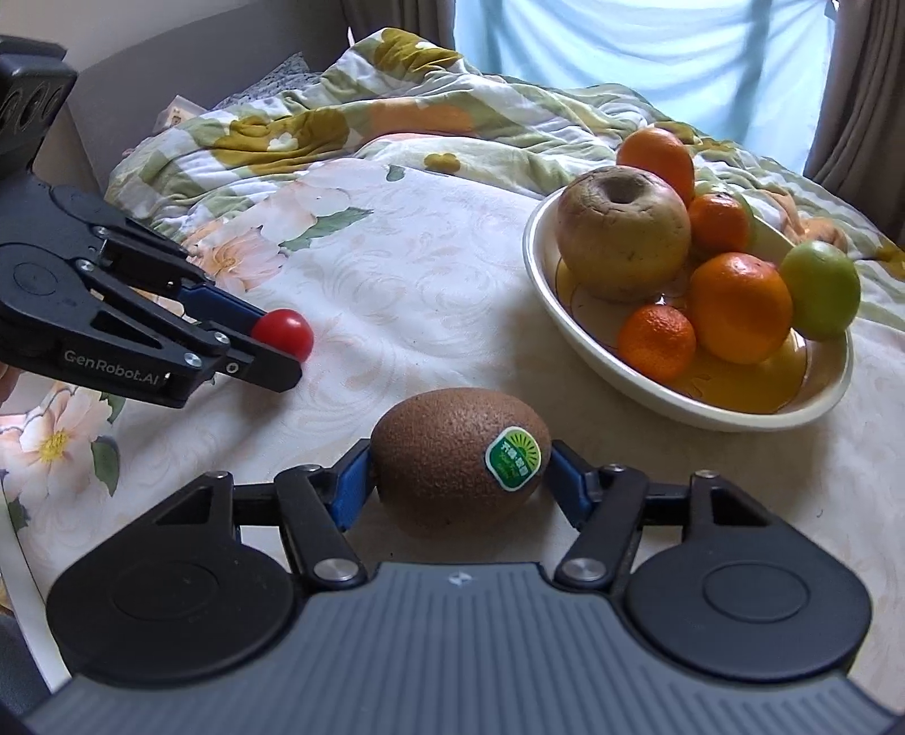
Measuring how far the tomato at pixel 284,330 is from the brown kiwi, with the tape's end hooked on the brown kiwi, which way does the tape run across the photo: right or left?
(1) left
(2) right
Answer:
(1) left
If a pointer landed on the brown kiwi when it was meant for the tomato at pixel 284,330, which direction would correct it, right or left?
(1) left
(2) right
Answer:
(1) left
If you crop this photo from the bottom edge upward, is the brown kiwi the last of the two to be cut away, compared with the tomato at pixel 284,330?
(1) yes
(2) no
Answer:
(2) no
